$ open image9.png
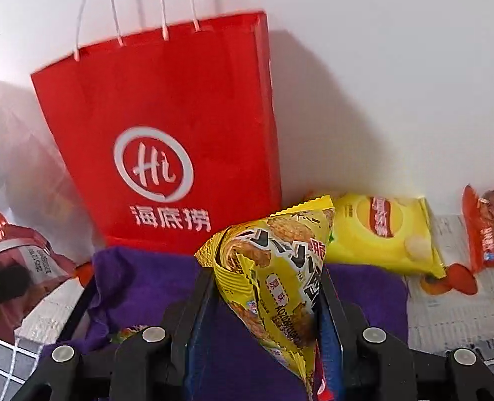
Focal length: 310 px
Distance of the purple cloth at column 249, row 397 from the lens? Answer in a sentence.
The distance between the lens and the purple cloth at column 249, row 397 is 23.7 cm.
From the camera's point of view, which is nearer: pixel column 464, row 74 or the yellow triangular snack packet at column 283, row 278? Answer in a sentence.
Of pixel column 464, row 74 and the yellow triangular snack packet at column 283, row 278, the one in front from the camera's view is the yellow triangular snack packet at column 283, row 278.
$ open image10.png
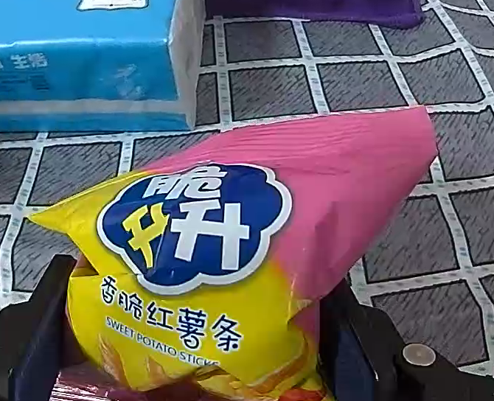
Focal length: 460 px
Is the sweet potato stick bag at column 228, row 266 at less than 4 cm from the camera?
no
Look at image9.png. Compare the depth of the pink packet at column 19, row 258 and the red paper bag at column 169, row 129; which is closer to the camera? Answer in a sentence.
Measured from the camera, the closer of the pink packet at column 19, row 258 and the red paper bag at column 169, row 129 is the pink packet.
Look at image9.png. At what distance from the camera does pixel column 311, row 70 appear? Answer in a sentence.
From where the picture was taken, pixel column 311, row 70 is about 30.9 cm away.
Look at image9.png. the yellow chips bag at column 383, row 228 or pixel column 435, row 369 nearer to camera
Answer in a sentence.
The nearer to the camera, of the yellow chips bag at column 383, row 228 and pixel column 435, row 369, is pixel column 435, row 369.
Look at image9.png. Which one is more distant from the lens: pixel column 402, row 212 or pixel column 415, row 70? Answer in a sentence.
Looking at pixel column 402, row 212 and pixel column 415, row 70, the one further back is pixel column 402, row 212.
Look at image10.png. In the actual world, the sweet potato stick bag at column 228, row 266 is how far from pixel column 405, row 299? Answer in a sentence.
The distance from the sweet potato stick bag at column 228, row 266 to pixel column 405, row 299 is 9.0 cm.
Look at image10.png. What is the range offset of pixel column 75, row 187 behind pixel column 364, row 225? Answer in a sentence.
The depth of pixel column 75, row 187 minus the depth of pixel column 364, row 225 comes out to 8.4 cm.
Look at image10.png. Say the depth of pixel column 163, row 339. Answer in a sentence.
The camera sees pixel column 163, row 339 at a depth of 8.6 cm.
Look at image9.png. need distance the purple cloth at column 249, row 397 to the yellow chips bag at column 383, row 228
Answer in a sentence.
Going straight from the purple cloth at column 249, row 397 to the yellow chips bag at column 383, row 228 covers 23.7 cm.
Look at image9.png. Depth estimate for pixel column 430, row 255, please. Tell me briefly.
The depth of pixel column 430, row 255 is 31.1 cm.
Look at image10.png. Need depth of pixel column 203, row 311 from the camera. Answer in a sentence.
Relative to the camera, pixel column 203, row 311 sits at a depth of 8.4 cm.
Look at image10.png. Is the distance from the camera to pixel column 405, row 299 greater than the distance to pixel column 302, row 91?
no
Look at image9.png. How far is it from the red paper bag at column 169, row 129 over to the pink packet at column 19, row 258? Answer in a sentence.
The distance separating the red paper bag at column 169, row 129 and the pink packet at column 19, row 258 is roughly 15.8 cm.
